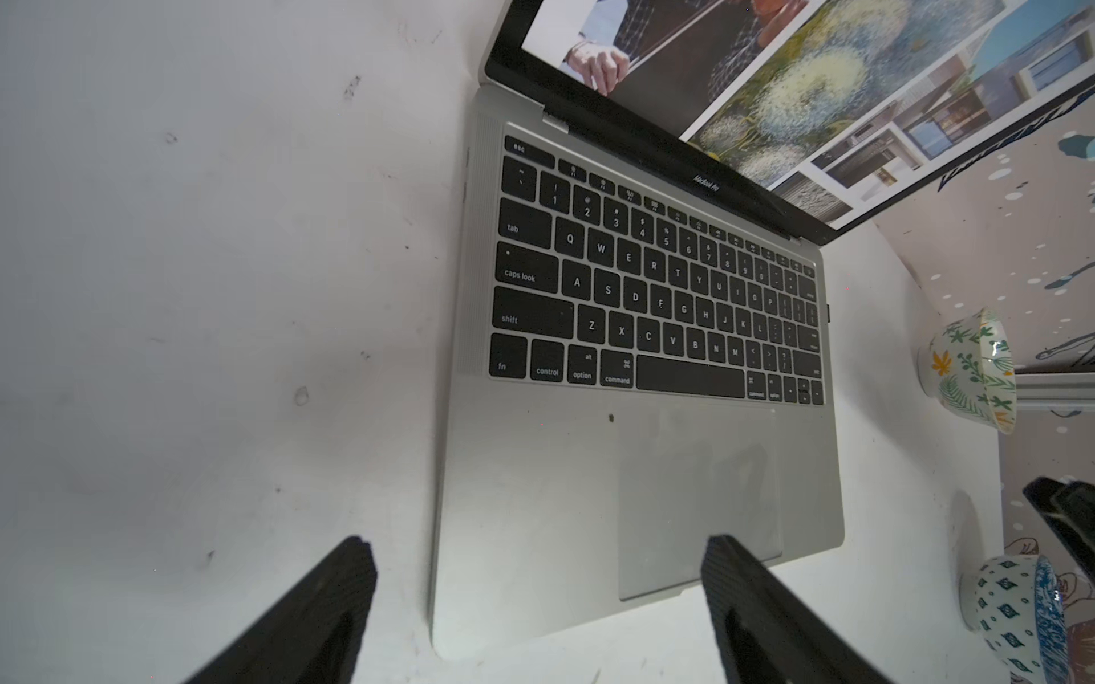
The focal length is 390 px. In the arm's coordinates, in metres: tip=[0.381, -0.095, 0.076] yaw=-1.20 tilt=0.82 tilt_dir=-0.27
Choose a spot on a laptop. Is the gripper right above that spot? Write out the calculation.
Laptop: at (640, 431)
Where the gripper would land: (452, 499)
Offset right in the image: about 0.097 m
Offset up in the image: about 0.020 m
Image right, in the arm's axes = (cos(yaw), sin(yaw)) = (cos(-1.20), sin(-1.20)) = (0.362, -0.932)
Image up, in the arm's axes = (-sin(yaw), cos(yaw)) = (0.932, 0.362)
Move = offset right * image right + offset up * image up = 0.097 * (0.362, -0.932) + 0.020 * (0.932, 0.362) = (0.054, -0.083) m
Goal = tip + move = (0.381, -0.095) + (0.054, -0.083) = (0.435, -0.178) m
Distance to move = sqrt(0.054^2 + (-0.083)^2) = 0.099 m
Lined up (within 0.02 m)? 0.099 >= 0.02, so no
